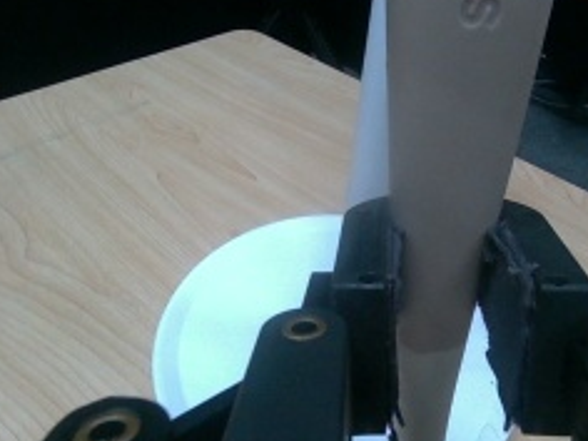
Going straight from the beige handle at (457, 173) to the surface at (494, 105) covers 0.011 m.
In the depth comparison of the surface at (51, 138) and the surface at (494, 105), the closer one is the surface at (494, 105).
From the lens, the beige handle at (457, 173) is about 0.078 m away.
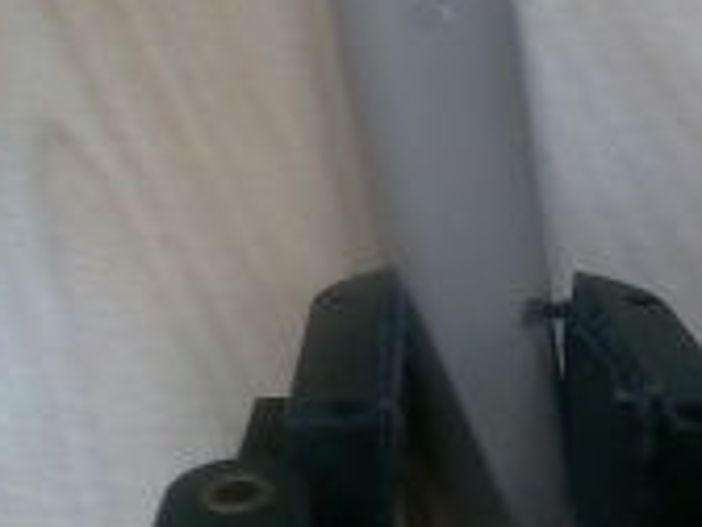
Going straight from the surface at (282, 181) to the surface at (424, 223) covers 0.034 m.
In the depth comparison of the surface at (637, 303) and the surface at (227, 307), the closer one is the surface at (637, 303).
From the lens, the surface at (424, 223) is about 0.092 m away.
